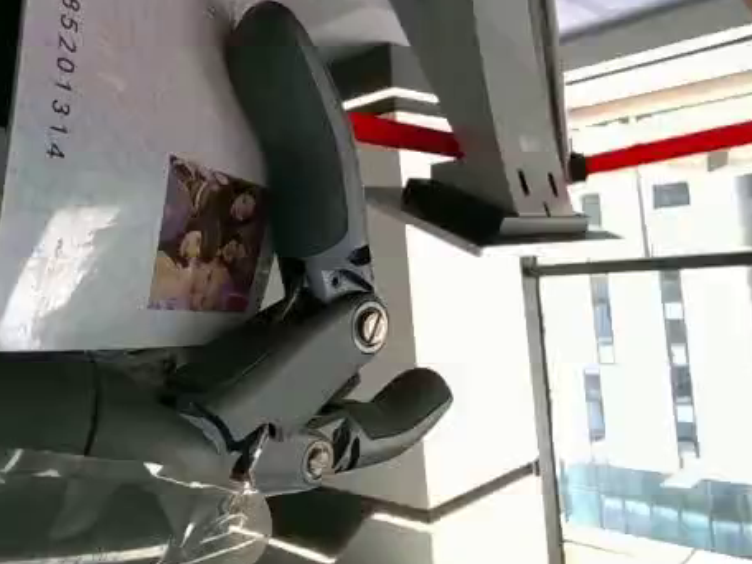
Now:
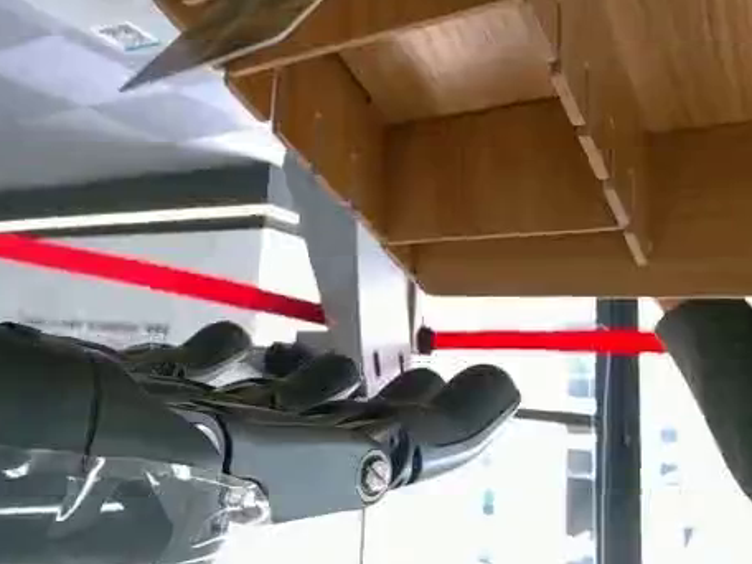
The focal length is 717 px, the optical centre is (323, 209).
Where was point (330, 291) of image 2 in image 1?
[459, 116]
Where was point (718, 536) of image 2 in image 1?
out of view
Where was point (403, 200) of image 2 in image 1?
out of view
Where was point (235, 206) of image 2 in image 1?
[361, 96]
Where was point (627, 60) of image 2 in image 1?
out of view
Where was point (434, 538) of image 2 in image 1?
[623, 404]
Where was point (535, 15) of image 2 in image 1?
out of view
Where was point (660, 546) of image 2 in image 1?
out of view
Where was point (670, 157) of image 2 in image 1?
out of view
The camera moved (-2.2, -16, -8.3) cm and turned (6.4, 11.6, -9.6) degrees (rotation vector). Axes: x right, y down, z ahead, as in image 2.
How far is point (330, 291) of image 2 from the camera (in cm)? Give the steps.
Match in image 1: (459, 116)
Lens distortion: small
Without the rotation = (459, 116) rotated by (-6.4, -11.6, 9.6) degrees = (319, 209)
Parallax in y = 209 - 291 = -82 px
Pixels from centre = 209 - 209 = 0 px
Depth = (focal length · move down - pixels from centre · move ahead) / parallax = (717 · (-16) - 0 · (-8.3)) / (-82) = (-11472 - 0) / (-82) = -11472 / (-82) = 139.9 cm
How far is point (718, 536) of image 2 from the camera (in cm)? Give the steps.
Match in image 1: out of view, so can't triangulate
Depth ≈ 290.4 cm
